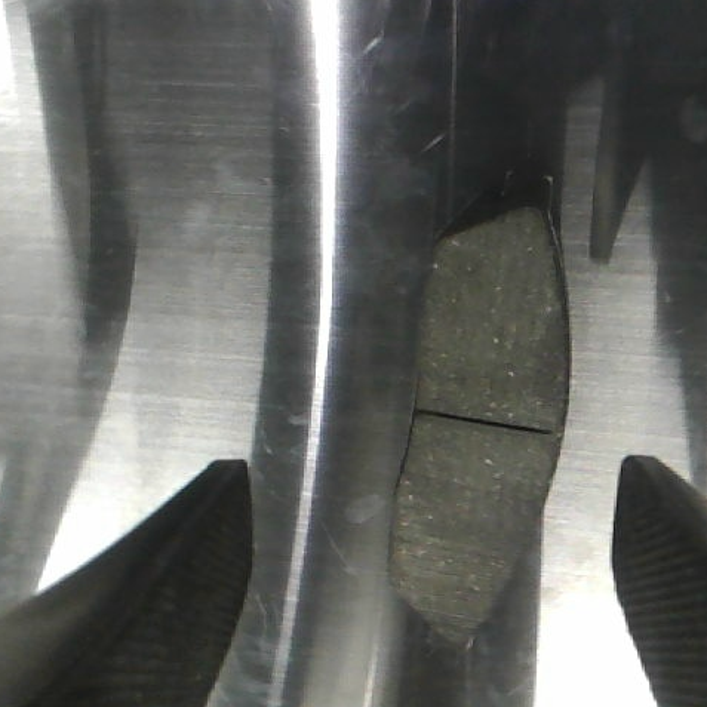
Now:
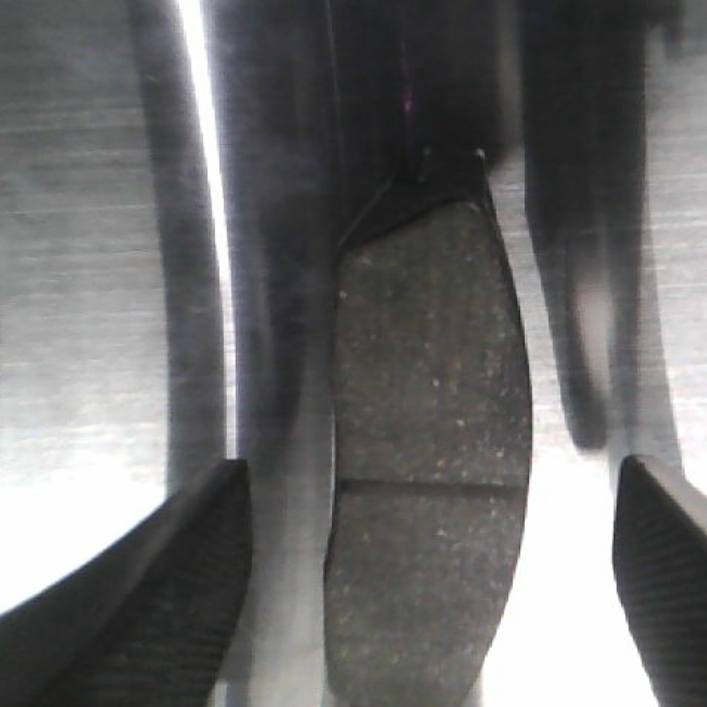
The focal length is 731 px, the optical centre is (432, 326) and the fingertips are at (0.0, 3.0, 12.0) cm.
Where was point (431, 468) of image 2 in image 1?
[486, 407]
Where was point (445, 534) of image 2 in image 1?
[491, 463]
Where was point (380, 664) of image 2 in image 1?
[429, 566]
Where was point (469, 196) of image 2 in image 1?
[535, 204]
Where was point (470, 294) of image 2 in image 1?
[528, 275]
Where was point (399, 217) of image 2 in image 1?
[483, 215]
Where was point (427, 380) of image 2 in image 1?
[489, 337]
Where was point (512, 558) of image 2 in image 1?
[541, 490]
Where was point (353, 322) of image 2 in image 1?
[440, 288]
